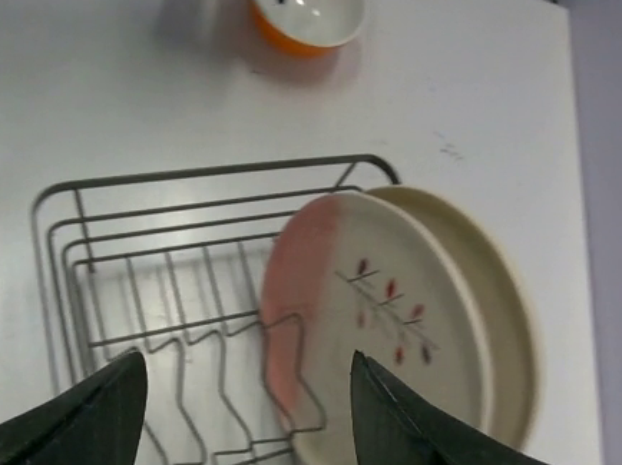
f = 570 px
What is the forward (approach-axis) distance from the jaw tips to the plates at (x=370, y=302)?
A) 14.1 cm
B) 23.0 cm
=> A)
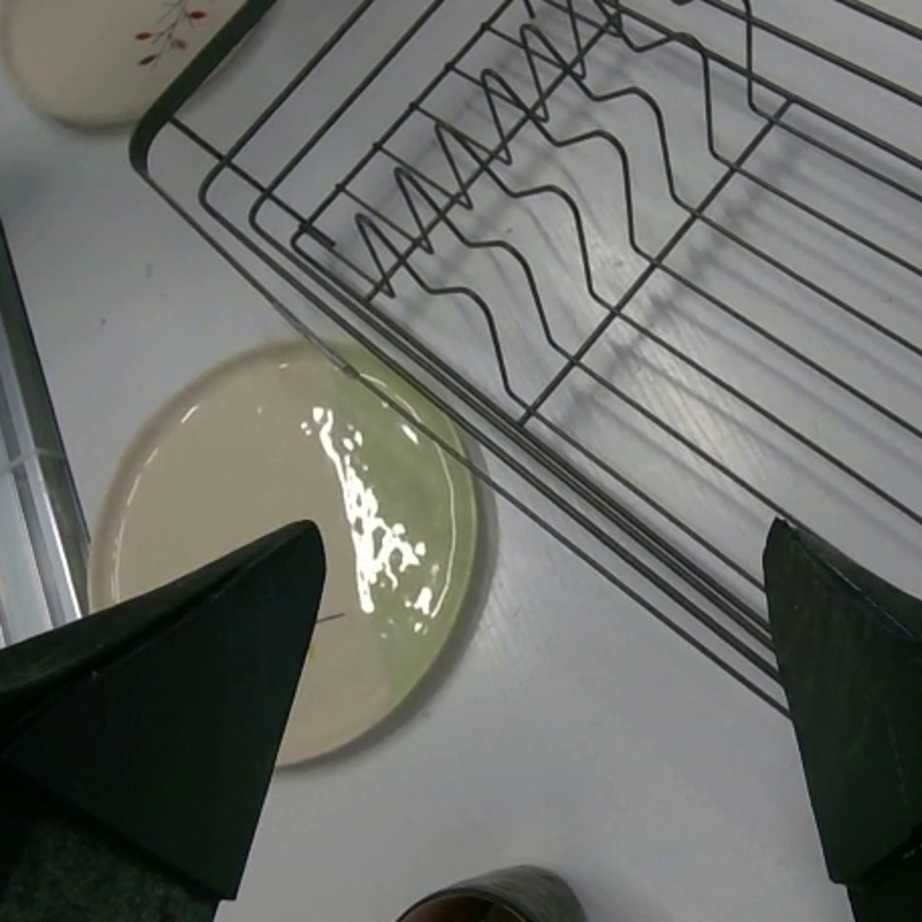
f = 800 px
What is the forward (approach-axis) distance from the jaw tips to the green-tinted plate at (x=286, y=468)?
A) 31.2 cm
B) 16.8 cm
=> B)
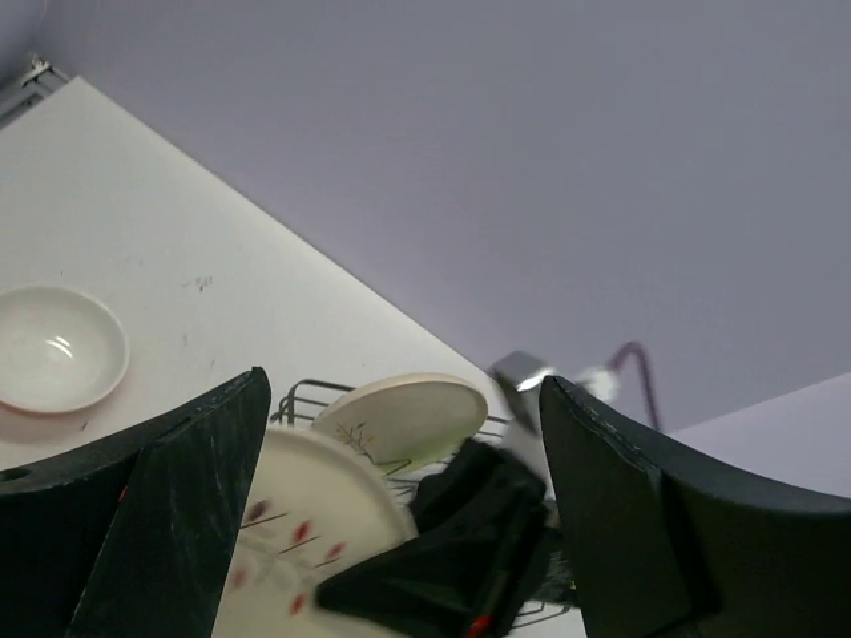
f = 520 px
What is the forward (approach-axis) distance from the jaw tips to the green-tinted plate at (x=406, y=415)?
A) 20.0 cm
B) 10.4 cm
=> A)
